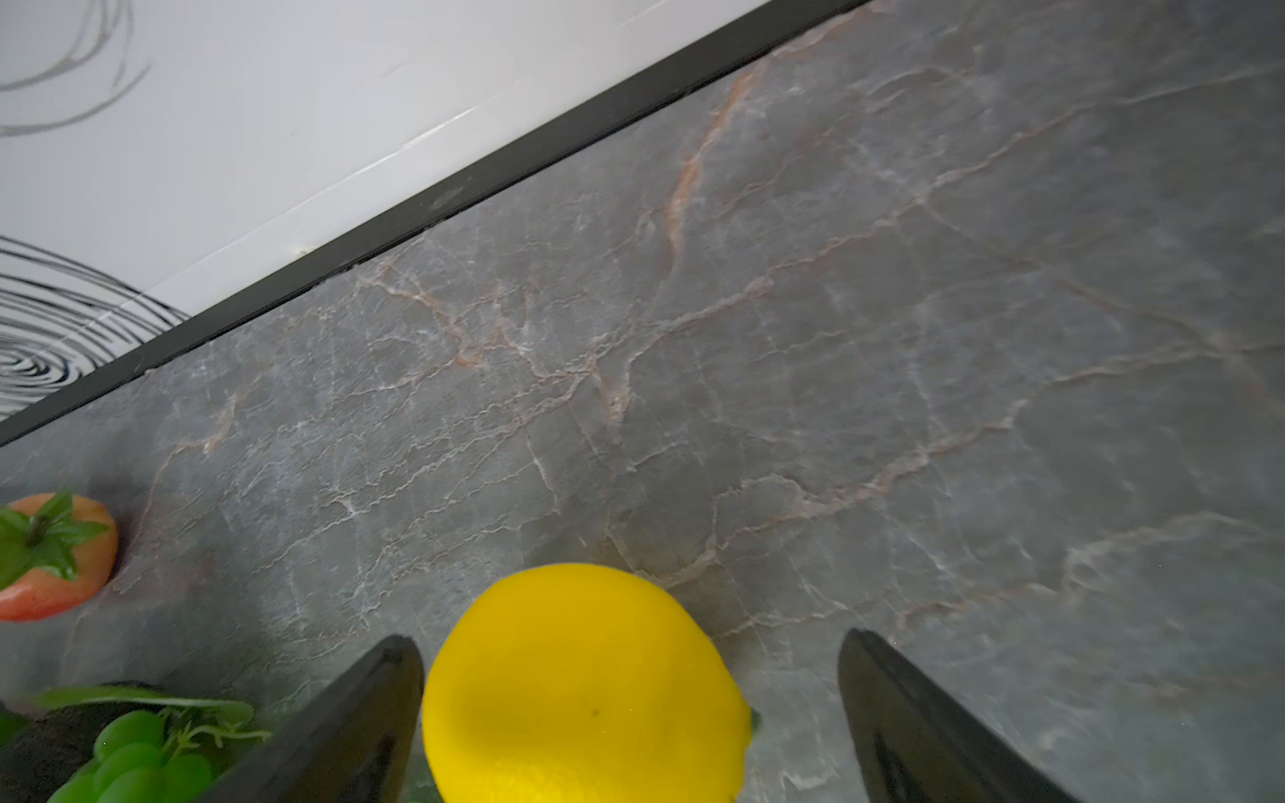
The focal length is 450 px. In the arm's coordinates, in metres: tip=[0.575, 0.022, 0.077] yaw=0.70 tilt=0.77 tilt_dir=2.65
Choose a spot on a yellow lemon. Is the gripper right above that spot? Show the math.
Yellow lemon: pixel (584, 688)
Where the gripper would land: (634, 644)
Error right in the image: about -0.010 m
Error up in the image: about -0.007 m
Image right, in the arm's axes = (cos(yaw), sin(yaw)) = (cos(0.70), sin(0.70)) = (0.765, 0.644)
Image up, in the arm's axes = (-sin(yaw), cos(yaw)) = (-0.644, 0.765)
Move = error right * image right + error up * image up = -0.010 * (0.765, 0.644) + (-0.007) * (-0.644, 0.765) = (-0.003, -0.012) m
Target = tip + move = (0.575, 0.022) + (-0.003, -0.012) = (0.572, 0.010) m
Length of the move = sqrt((-0.003)^2 + (-0.012)^2) = 0.012 m
Lined up (within 0.02 m)? 0.012 < 0.02, so yes
